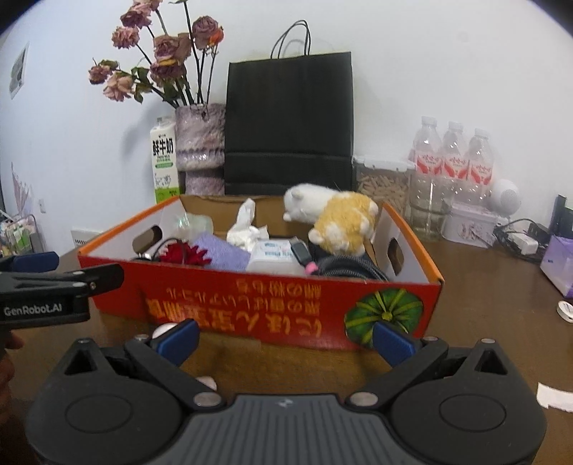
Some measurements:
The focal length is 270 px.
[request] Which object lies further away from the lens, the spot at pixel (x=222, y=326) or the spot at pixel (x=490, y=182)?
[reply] The spot at pixel (x=490, y=182).
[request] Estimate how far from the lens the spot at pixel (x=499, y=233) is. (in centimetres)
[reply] 42.4 cm.
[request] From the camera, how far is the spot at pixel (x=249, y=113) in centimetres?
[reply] 46.4 cm.
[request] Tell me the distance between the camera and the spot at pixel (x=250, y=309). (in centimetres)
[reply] 19.6 cm.
